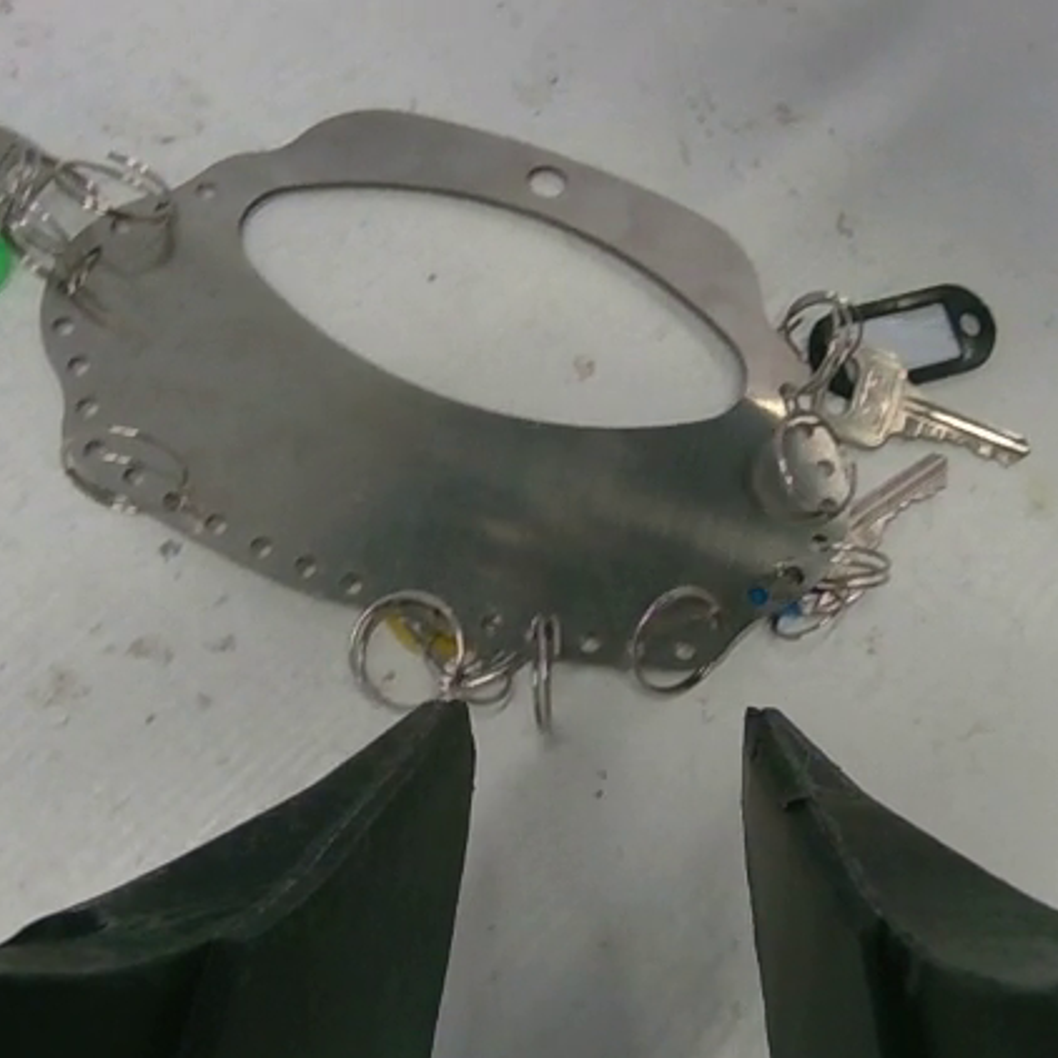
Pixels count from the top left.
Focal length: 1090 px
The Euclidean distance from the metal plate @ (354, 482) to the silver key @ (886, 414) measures 119 millimeters.
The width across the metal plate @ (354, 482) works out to 147 millimeters.
